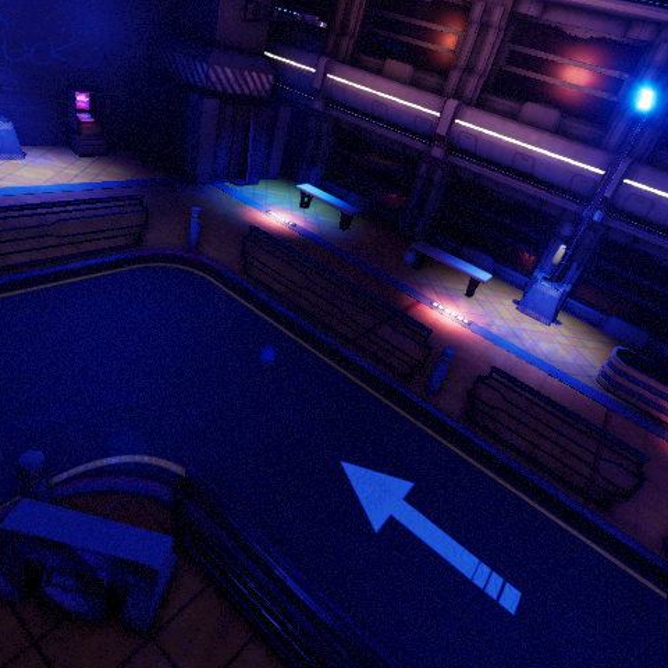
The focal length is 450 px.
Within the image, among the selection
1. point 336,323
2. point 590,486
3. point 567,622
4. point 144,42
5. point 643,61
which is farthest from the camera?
point 144,42

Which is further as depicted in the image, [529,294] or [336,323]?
[529,294]

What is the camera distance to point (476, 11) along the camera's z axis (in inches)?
473

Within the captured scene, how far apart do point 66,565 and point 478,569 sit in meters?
4.87

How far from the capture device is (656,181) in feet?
34.4

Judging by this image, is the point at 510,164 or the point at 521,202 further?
the point at 521,202

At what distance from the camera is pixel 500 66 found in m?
12.6

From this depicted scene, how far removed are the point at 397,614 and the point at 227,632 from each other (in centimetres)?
197

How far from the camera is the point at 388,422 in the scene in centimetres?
808

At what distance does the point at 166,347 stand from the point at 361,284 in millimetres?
5425

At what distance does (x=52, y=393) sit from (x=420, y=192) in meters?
12.4

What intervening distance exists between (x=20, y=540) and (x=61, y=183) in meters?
11.1

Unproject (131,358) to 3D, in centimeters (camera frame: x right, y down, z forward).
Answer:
(-344, 38, 780)

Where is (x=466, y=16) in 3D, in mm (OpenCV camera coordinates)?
(4077, -9742, 12733)

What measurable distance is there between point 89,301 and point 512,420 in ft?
27.9

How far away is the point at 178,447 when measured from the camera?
660cm

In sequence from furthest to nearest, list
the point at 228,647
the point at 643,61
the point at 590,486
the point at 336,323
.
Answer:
1. the point at 643,61
2. the point at 336,323
3. the point at 590,486
4. the point at 228,647

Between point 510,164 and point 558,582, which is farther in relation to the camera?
point 510,164

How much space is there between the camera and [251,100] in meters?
15.3

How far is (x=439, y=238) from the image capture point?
608 inches

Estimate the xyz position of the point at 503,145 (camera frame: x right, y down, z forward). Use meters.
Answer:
(4.87, -5.44, 12.22)

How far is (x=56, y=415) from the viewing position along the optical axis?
21.5 feet

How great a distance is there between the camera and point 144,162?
605 inches
